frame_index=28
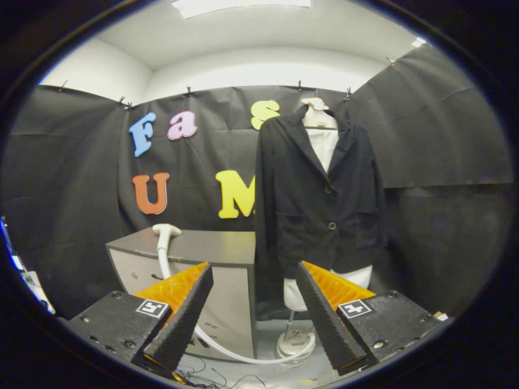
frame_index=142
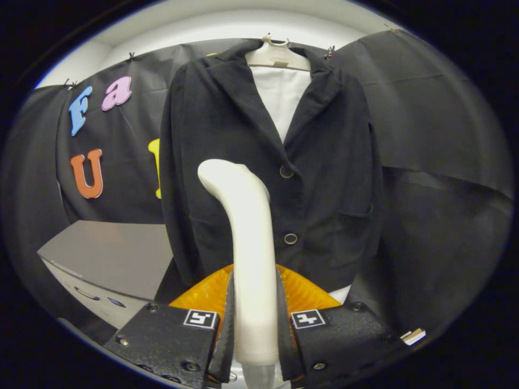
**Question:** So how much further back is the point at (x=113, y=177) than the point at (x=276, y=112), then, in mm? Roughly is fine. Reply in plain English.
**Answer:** 369 mm.

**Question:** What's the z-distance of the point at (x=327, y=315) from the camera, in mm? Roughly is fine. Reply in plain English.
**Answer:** About 60 mm from the camera.

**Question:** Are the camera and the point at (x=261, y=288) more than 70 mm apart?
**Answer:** yep

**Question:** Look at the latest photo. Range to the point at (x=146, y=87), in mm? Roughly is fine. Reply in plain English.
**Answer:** Depth: 526 mm.

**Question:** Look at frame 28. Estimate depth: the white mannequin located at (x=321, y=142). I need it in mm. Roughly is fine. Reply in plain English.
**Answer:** That's 534 mm.

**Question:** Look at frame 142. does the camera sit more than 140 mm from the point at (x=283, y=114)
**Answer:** yep

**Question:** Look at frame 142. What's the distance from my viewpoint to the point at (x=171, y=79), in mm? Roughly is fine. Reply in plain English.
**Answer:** Roughly 551 mm from the viewpoint.

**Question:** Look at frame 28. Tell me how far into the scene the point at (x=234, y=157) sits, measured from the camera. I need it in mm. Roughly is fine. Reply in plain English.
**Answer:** Roughly 982 mm from the viewpoint.

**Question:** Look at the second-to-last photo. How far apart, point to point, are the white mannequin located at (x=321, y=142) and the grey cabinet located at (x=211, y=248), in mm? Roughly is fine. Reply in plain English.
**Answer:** About 533 mm, straight-line.

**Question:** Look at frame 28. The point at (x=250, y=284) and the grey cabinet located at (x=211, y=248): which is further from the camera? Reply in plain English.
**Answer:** The grey cabinet located at (x=211, y=248) is the farther one.

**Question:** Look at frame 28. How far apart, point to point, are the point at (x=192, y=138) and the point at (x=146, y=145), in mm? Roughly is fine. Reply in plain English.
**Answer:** approx 339 mm

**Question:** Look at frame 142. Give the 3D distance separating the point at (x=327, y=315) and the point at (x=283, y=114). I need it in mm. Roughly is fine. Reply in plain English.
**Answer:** My estimate is 298 mm.

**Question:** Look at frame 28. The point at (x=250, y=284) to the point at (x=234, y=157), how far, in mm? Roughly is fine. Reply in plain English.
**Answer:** I'd say 784 mm.

